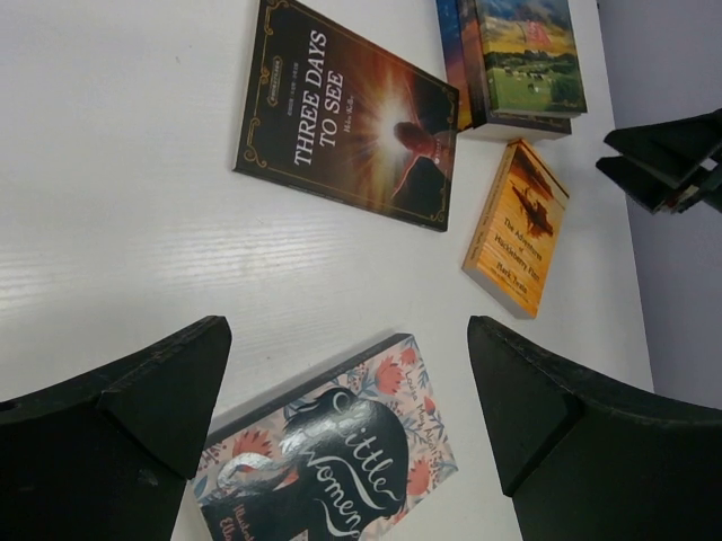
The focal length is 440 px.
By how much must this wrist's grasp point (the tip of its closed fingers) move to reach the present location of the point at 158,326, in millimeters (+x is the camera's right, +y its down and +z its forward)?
(-122, 14, 123)

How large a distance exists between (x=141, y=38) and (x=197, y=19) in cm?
4.3

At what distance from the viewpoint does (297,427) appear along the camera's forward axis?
0.301 m

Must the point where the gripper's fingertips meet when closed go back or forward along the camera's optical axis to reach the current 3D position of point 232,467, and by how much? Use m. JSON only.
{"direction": "forward", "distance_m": 0.125}

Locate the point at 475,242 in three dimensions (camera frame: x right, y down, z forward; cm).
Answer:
(11.2, -3.4, 44.6)

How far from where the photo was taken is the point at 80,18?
0.259 m

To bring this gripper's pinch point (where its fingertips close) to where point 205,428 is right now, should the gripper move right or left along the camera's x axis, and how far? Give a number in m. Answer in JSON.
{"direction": "left", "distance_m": 0.041}

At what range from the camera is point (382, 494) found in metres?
0.337

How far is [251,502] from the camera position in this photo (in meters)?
0.278

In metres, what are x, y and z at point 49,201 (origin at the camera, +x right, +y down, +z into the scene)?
(-0.176, -0.042, 0.244)

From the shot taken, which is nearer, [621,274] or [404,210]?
[404,210]

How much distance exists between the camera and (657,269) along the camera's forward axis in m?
0.689

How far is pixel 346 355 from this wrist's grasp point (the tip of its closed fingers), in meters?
0.209

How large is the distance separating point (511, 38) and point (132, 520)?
47.4cm

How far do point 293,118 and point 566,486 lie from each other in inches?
12.07

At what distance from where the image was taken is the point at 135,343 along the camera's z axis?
264 millimetres

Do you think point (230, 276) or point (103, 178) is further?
point (230, 276)

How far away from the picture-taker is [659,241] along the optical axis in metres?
0.683

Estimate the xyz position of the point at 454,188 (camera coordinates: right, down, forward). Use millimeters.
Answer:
(90, -88, 443)

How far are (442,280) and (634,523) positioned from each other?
0.361 meters

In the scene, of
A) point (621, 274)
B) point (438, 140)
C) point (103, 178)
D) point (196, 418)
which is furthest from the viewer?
point (621, 274)

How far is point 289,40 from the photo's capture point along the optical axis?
0.329 metres

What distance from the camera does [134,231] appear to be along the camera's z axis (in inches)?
10.58

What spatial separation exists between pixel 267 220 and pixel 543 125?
31.8 centimetres

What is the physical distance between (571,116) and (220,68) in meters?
0.374

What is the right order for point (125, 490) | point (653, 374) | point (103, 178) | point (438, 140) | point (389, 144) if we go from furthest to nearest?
point (653, 374) → point (438, 140) → point (389, 144) → point (103, 178) → point (125, 490)

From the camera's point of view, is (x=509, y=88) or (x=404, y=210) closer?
(x=404, y=210)
